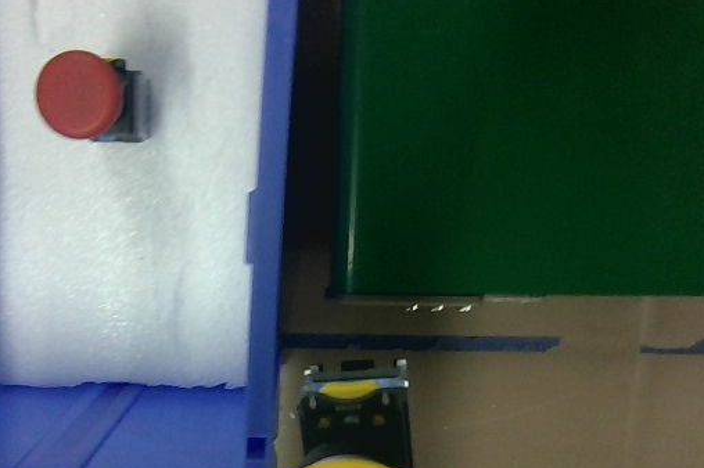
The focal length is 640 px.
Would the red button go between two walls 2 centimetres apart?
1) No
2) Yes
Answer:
1) No
